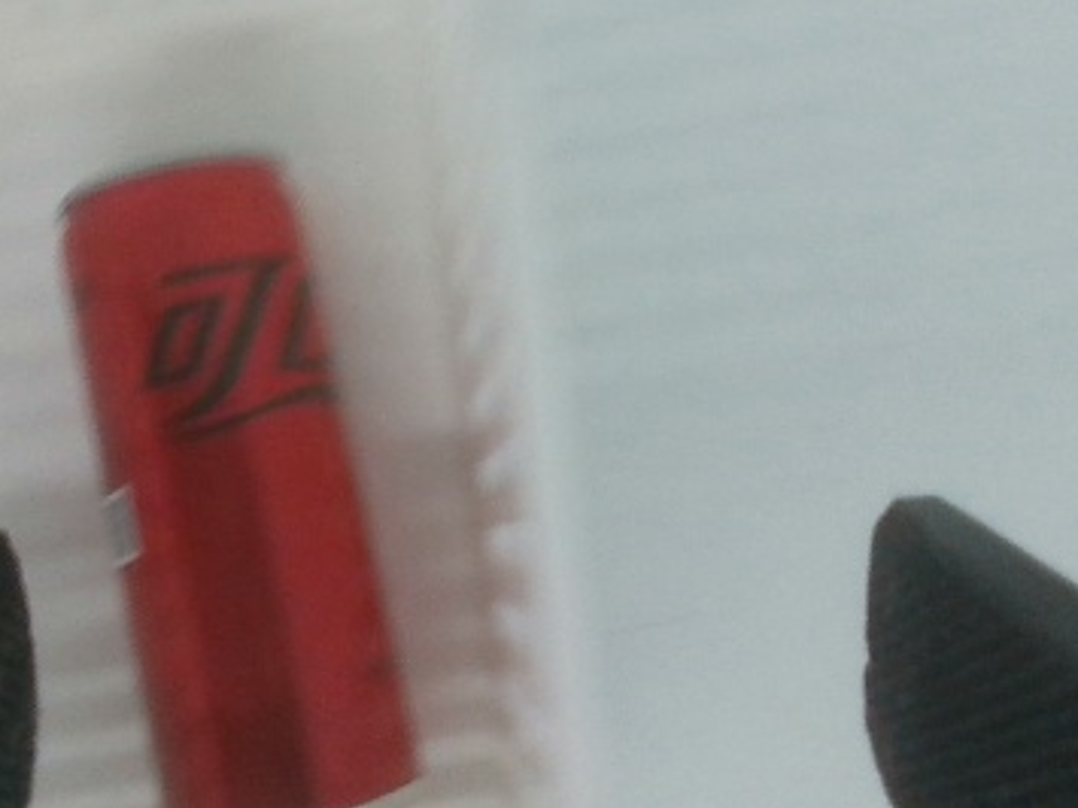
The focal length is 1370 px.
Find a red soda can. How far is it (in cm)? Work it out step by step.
Pixel: (271, 669)
Edges: (115, 518), (350, 469)
Apparent size = √((350 − 115)² + (518 − 469)²) = 240 px
Real size ≈ 4.6 cm
Distance from the camera = focal length × real size / apparent size = 1370 × 4.6 / 240 = 26.3 cm
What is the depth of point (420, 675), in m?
0.310
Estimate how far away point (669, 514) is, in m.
0.332
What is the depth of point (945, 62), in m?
0.354
